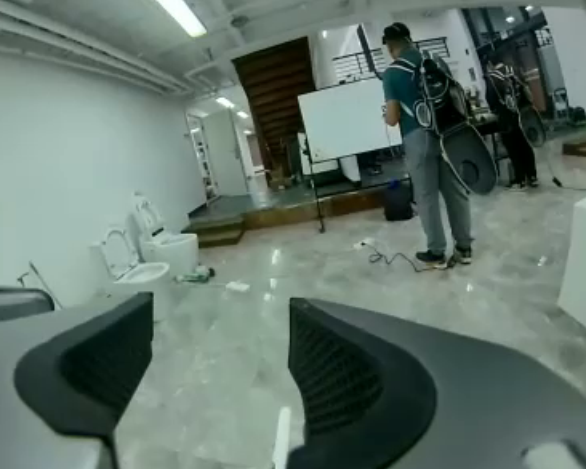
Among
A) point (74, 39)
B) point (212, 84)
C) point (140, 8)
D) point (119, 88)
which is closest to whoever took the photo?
point (74, 39)

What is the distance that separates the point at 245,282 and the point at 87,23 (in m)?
2.978

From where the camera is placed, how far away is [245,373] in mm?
1245

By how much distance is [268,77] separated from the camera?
11.707 feet

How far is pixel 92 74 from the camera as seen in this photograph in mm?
1595

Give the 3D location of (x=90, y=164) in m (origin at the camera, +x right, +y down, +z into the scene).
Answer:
(-1.924, -0.616, 1.712)

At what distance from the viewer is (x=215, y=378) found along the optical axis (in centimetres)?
120.8

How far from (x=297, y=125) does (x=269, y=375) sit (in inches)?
182.06

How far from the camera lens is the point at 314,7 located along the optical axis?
2350mm

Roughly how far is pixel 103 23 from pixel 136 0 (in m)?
0.466

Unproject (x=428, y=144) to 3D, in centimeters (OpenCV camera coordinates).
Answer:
(89.7, -52.8, 148.0)

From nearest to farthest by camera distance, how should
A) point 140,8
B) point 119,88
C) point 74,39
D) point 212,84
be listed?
1. point 74,39
2. point 140,8
3. point 119,88
4. point 212,84

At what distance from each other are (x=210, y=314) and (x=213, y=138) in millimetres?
4165

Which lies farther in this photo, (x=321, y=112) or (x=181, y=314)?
(x=321, y=112)

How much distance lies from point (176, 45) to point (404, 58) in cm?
274.1

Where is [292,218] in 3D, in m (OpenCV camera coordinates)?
(-0.007, -0.221, 3.460)

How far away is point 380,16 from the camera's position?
2569 mm

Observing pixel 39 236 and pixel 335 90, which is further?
pixel 335 90

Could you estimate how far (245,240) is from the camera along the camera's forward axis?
3173mm

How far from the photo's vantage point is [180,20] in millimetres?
1405

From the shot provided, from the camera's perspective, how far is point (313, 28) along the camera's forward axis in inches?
104.00

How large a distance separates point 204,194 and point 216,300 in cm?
309.4
